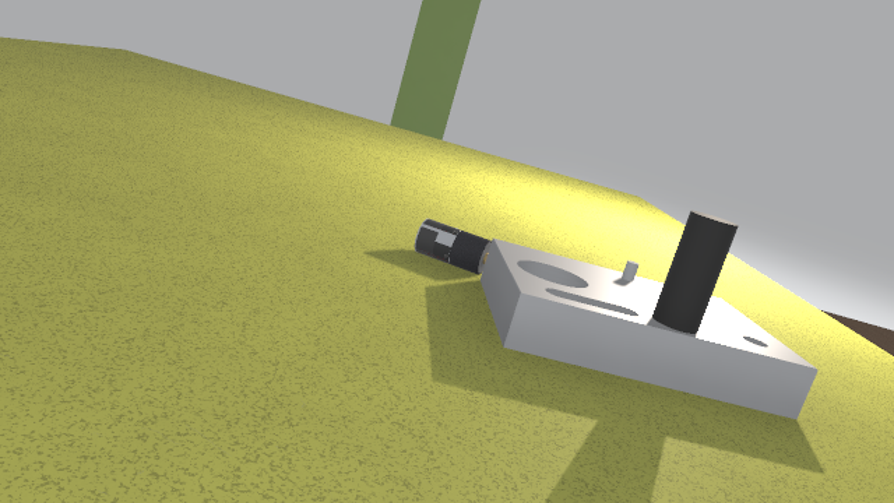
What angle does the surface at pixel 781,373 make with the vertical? ~0°.
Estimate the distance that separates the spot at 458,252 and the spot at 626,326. ~15 cm.
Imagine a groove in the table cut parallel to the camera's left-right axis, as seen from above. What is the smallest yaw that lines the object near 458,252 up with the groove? ~20°.
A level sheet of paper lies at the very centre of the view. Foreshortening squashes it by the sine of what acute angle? ~13°.
